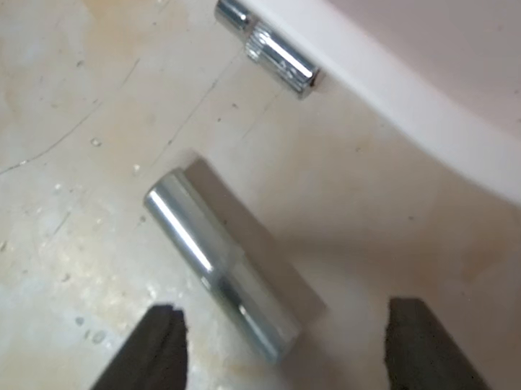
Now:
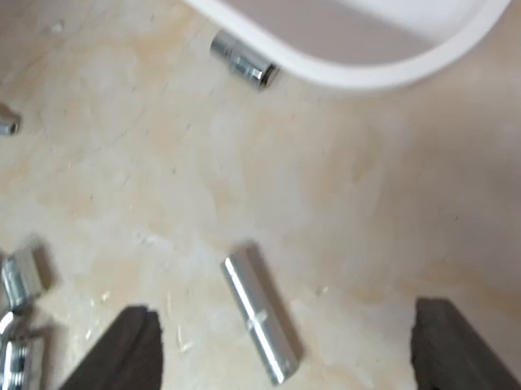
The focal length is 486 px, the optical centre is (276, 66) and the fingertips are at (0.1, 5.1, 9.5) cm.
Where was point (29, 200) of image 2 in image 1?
out of view
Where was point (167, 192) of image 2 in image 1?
[129, 252]
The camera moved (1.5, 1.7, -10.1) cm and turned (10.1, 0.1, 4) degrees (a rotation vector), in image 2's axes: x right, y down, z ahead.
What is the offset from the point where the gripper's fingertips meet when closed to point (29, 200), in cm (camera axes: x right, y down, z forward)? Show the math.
Match in image 1: out of view, so can't triangulate
Depth by eye ≈ 22.6 cm
Right of the camera ≈ -11.5 cm
Down from the camera ≈ 5.8 cm
From the fingertips = (right, down, depth) - fingertips = (-11.5, 5.8, 22.6) - (0.1, 5.1, 9.5) = (-11.6, 0.7, 13.1) cm
Would the fingertips close on that exact spot? no
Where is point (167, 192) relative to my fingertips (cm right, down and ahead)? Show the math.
Match in image 1: (129, 252)
Lens distortion: small
With the camera's turn undone = (129, 252) rotated by (-10.1, -0.1, -4) degrees = (132, 370)
Parallax in y = 370 - 192 = 178 px
Pixels from centre = 370 - 66 = 304 px
Depth = (focal length × move down - pixels from centre × move ahead) / parallax = (486 × 1.7 - 304 × (-10.1)) / 178 = (826.2 - (-3070.4)) / 178 = 3896.6 / 178 = 21.9 cm
Right of the camera ≈ -5.0 cm
Down from the camera ≈ 5.3 cm
From the fingertips = (right, down, depth) - fingertips = (-5.0, 5.3, 21.9) - (0.1, 5.1, 9.5) = (-5.1, 0.2, 12.4) cm
Would the fingertips close on that exact spot? no
